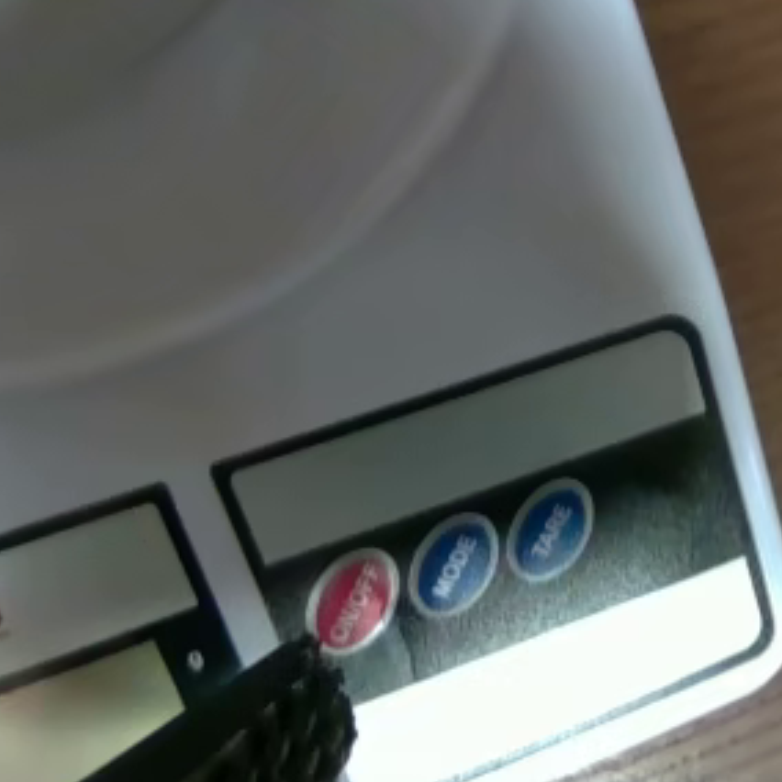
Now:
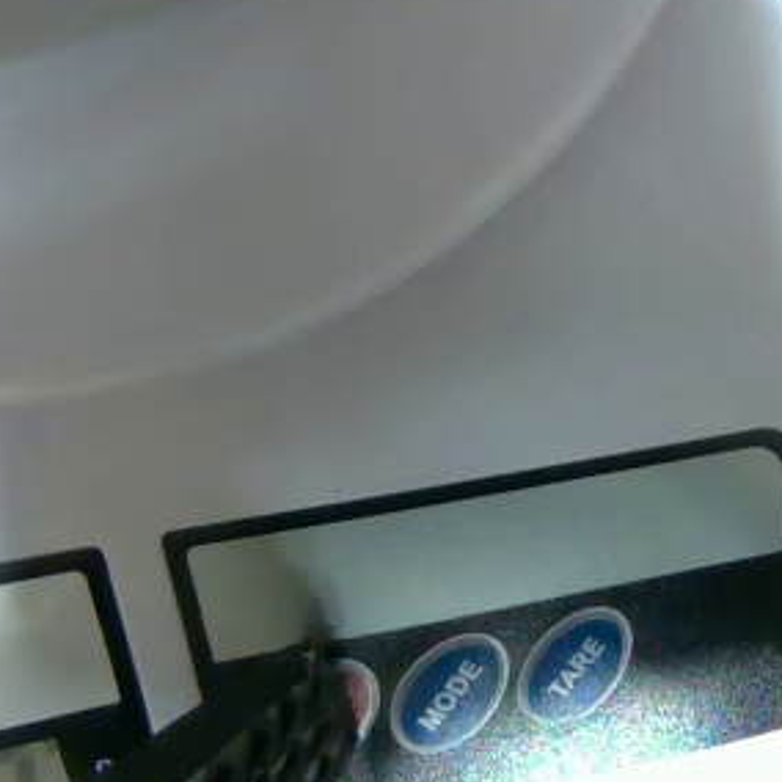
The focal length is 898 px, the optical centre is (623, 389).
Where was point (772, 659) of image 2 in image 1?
[711, 502]
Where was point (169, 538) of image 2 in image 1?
[215, 467]
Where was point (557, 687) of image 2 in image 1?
[539, 548]
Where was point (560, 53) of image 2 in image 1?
[442, 46]
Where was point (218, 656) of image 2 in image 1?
[267, 560]
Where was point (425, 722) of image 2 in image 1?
[438, 591]
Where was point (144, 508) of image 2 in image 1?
[192, 446]
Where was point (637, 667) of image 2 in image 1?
[600, 524]
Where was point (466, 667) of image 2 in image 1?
[463, 541]
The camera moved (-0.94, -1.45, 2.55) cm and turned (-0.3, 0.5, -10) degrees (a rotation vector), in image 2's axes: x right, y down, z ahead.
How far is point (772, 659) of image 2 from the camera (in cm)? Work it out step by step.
Match in image 1: (711, 502)
Lens distortion: small
With the camera's turn undone = (711, 502) rotated by (0.3, -0.5, 10) degrees = (683, 510)
Parallax in y = 510 - 659 = -149 px
Pixels from centre = 510 - 389 = 121 px
Depth = (focal length · move down - pixels from centre · move ahead) / parallax = (898 · (-1.45) - 121 · 2.55) / (-149) = (-1302.1 - 308.55) / (-149) = -1610.65 / (-149) = 10.8 cm
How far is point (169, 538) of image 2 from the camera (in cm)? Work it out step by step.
Match in image 1: (215, 467)
Lens distortion: small
With the camera's turn undone = (215, 467) rotated by (0.3, -0.5, 10) degrees = (199, 390)
Parallax in y = 390 - 538 = -148 px
Pixels from centre = 390 - 389 = 1 px
Depth = (focal length · move down - pixels from centre · move ahead) / parallax = (898 · (-1.45) - 1 · 2.55) / (-148) = (-1302.1 - 2.55) / (-148) = -1304.65 / (-148) = 8.8 cm
